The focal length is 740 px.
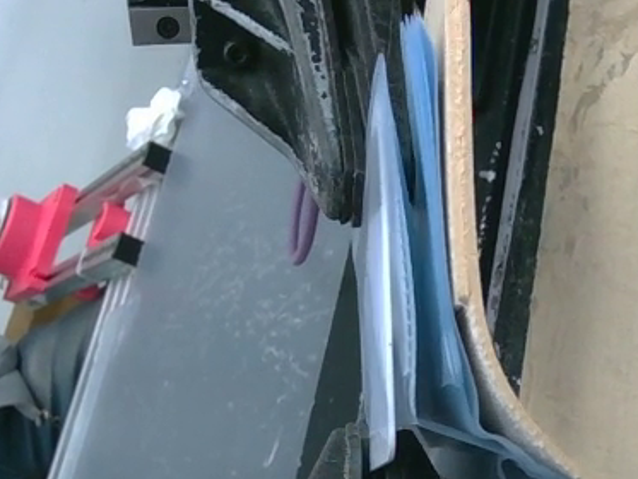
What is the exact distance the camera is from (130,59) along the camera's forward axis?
2.84 meters

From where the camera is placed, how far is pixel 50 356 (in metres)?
1.08

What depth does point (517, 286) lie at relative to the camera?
0.33 metres

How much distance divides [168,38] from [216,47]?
0.02m

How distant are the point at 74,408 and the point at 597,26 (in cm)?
66.2

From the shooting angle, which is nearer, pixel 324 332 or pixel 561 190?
pixel 561 190

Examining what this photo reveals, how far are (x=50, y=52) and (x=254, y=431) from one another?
260.0cm

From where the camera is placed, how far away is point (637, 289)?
27.5cm

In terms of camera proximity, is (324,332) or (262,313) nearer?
(324,332)

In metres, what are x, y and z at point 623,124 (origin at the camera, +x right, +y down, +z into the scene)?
(0.132, -0.050, 0.315)

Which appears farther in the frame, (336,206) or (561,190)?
(561,190)

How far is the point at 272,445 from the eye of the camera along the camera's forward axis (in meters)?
0.44

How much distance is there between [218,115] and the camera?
76.6 centimetres

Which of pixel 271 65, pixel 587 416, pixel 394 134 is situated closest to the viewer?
pixel 394 134

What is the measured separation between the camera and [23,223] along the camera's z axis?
1.04 m

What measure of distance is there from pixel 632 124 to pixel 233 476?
1.031 feet

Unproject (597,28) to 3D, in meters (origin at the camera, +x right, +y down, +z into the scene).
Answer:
(0.134, -0.102, 0.353)

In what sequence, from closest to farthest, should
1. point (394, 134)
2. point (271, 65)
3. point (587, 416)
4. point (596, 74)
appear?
point (394, 134)
point (271, 65)
point (587, 416)
point (596, 74)

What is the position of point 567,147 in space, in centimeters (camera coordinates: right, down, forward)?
(11.5, -4.2, 33.8)

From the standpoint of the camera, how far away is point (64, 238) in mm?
1038

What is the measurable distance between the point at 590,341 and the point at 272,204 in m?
0.33

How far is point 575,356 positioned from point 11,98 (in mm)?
2732

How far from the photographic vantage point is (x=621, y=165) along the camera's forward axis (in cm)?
30.7
